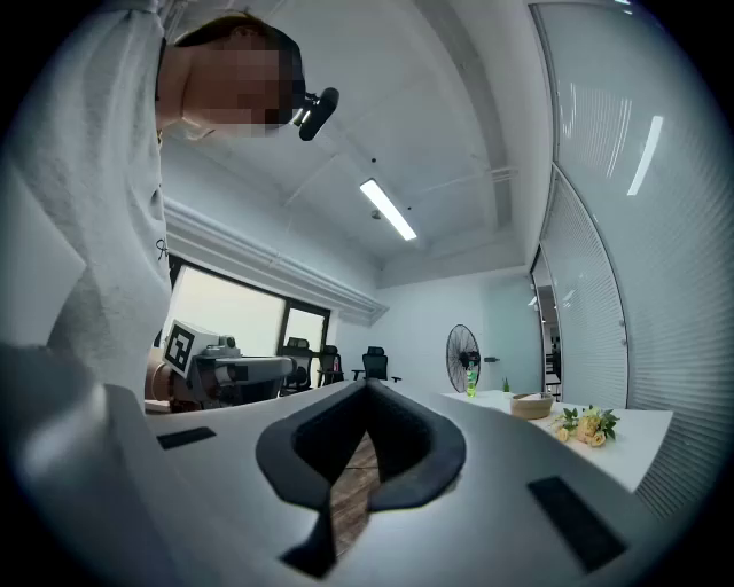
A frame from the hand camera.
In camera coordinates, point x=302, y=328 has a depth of 2.92 m.
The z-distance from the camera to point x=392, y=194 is 2.39 m.
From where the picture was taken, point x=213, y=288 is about 1.94 m away.
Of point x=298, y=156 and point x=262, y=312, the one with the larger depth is point x=262, y=312.
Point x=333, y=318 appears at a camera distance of 3.28 m.
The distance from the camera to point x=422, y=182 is 2.29 m.
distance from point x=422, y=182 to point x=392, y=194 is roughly 0.49 m
